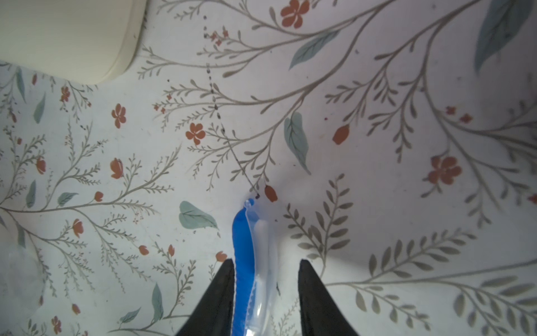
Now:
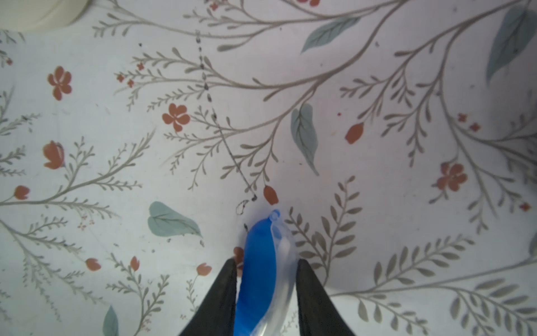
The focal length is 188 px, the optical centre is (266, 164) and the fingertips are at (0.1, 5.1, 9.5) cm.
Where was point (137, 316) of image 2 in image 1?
[174, 292]
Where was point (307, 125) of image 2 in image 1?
[298, 130]
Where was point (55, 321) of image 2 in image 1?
[121, 292]
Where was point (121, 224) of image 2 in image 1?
[161, 219]
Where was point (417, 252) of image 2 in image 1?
[413, 246]
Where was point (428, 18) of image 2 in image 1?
[406, 19]
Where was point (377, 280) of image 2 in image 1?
[373, 272]
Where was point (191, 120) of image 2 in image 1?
[206, 135]
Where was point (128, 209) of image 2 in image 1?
[165, 207]
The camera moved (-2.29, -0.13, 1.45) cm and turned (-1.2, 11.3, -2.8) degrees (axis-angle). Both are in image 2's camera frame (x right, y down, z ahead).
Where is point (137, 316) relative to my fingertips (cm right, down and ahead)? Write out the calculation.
Same point in image 1: (174, 292)
Lens distortion: small
With the camera's turn undone = (174, 292) rotated by (1.2, -11.3, 2.8) degrees = (117, 297)
Parallax in x = 117 - 137 = -20 px
Pixels from centre = 117 - 266 = -149 px
Depth = (focal length × move right - pixels from centre × move ahead) / parallax = (188 × (-2.29) - (-149) × 1.45) / (-20) = (-430.52 - (-216.05)) / (-20) = -214.47 / (-20) = 10.7 cm
Right of the camera ≈ -7.4 cm
Down from the camera ≈ 8.1 cm
Offset = (right, down, depth) - fingertips = (-7.4, 8.1, 10.7) - (0.1, 5.1, 9.5) = (-7.5, 3.0, 1.2) cm
Between the fingers? no
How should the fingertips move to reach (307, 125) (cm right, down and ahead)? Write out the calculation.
Same point in image 1: (298, 130)
Lens distortion: small
With the camera's turn undone = (298, 130) rotated by (1.2, -11.3, 2.8) degrees = (262, 127)
Parallax in x = 262 - 307 = -45 px
Pixels from centre = 262 - 266 = -4 px
Depth = (focal length × move right - pixels from centre × move ahead) / parallax = (188 × (-2.29) - (-4) × 1.45) / (-45) = (-430.52 - (-5.8)) / (-45) = -424.72 / (-45) = 9.4 cm
Right of the camera = (x - centre x) × depth / focal length = (307 - 266) × 9.4 / 188 = 2.1 cm
Down from the camera = (y - centre y) × depth / focal length = (125 - 164) × 9.4 / 188 = -2.0 cm
Offset = (right, down, depth) - fingertips = (2.1, -2.0, 9.4) - (0.1, 5.1, 9.5) = (2.0, -7.1, -0.1) cm
Between the fingers? no
